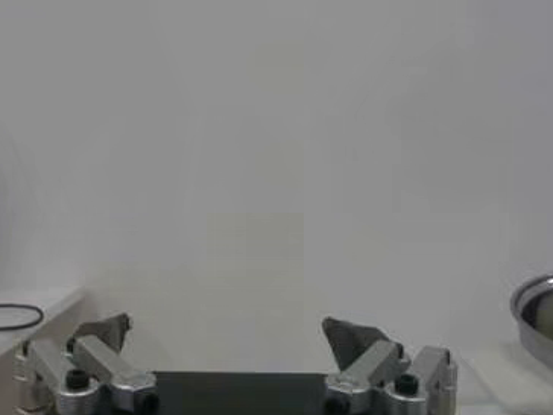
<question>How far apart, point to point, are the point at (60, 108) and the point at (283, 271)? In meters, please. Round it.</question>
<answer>Somewhere around 0.39 m.</answer>
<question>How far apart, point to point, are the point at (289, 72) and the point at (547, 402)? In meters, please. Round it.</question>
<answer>Somewhere around 0.46 m.</answer>
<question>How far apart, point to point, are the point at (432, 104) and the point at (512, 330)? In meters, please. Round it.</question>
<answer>Somewhere around 0.30 m.</answer>
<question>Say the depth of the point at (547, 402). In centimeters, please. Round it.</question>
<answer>Roughly 32 cm from the viewpoint.</answer>
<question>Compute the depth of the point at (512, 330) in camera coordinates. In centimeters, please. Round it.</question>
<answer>About 66 cm.</answer>
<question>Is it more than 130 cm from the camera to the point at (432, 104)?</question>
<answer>Nope.</answer>
